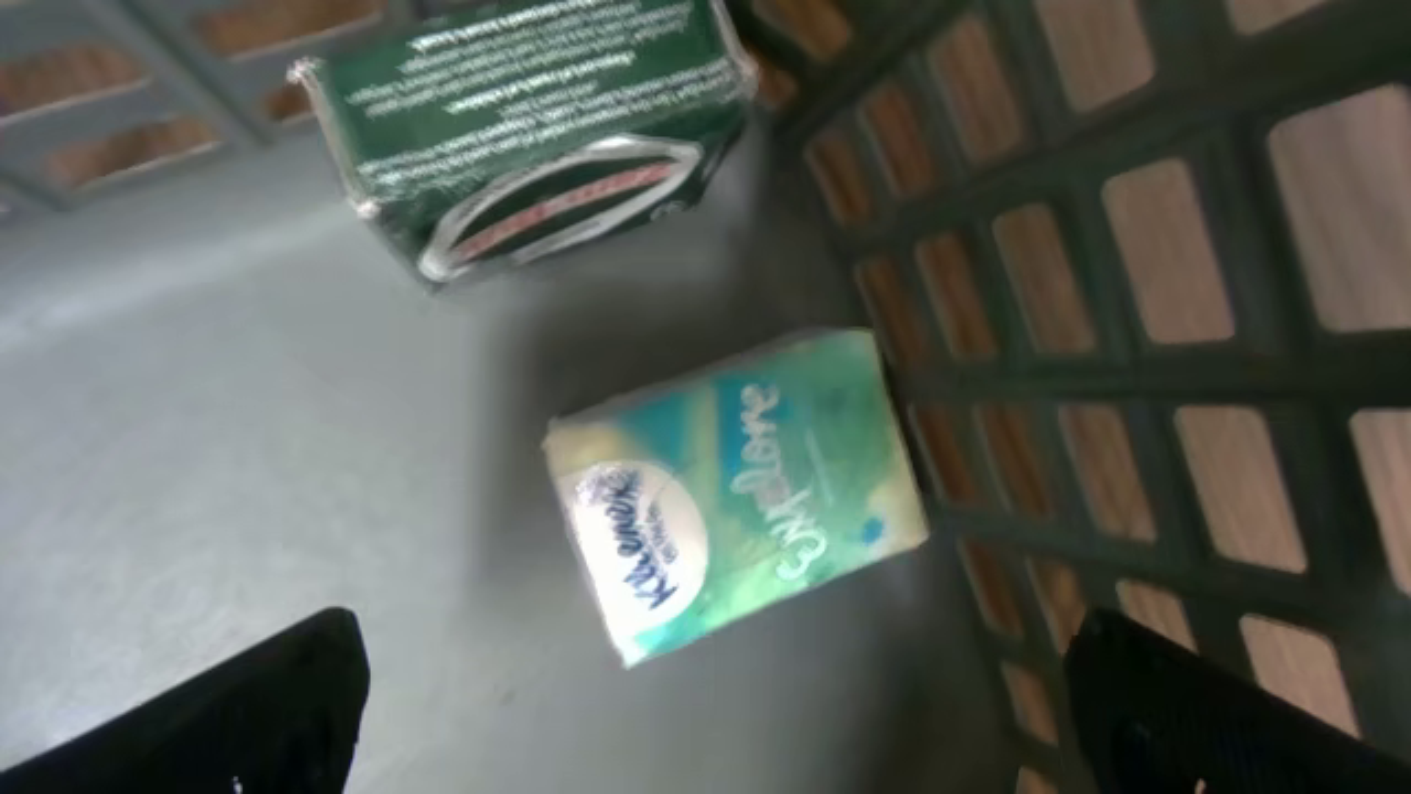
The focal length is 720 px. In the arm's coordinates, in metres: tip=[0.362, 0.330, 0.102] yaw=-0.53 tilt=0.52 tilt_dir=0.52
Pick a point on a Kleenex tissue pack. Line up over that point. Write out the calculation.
Kleenex tissue pack: at (737, 481)
Spot straight below the gripper: (637, 561)
Offset right in the picture: about 0.020 m
Offset up in the picture: about 0.015 m
Picture right, in the arm's axes = (cos(yaw), sin(yaw)) = (cos(-0.53), sin(-0.53)) = (0.863, -0.506)
Picture up, in the arm's axes = (-sin(yaw), cos(yaw)) = (0.506, 0.863)
Move = offset right * picture right + offset up * picture up = 0.020 * (0.863, -0.506) + 0.015 * (0.506, 0.863) = (0.025, 0.003) m
Target = tip + move = (0.362, 0.330) + (0.025, 0.003) = (0.387, 0.333) m
Distance to move = sqrt(0.025^2 + 0.003^2) = 0.025 m
Lined up to begin with (within 0.02 m)? 0.025 >= 0.02, so no
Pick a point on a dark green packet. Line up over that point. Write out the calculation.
Dark green packet: at (532, 124)
Spot straight below the gripper: (637, 561)
Offset right in the picture: about -0.022 m
Offset up in the picture: about 0.073 m
Picture right, in the arm's axes = (cos(yaw), sin(yaw)) = (cos(-0.53), sin(-0.53)) = (0.863, -0.506)
Picture up, in the arm's axes = (-sin(yaw), cos(yaw)) = (0.506, 0.863)
Move = offset right * picture right + offset up * picture up = -0.022 * (0.863, -0.506) + 0.073 * (0.506, 0.863) = (0.018, 0.074) m
Target = tip + move = (0.362, 0.330) + (0.018, 0.074) = (0.380, 0.404) m
Distance to move = sqrt(0.018^2 + 0.074^2) = 0.076 m
Lined up to begin with (within 0.02 m)? 0.076 >= 0.02, so no
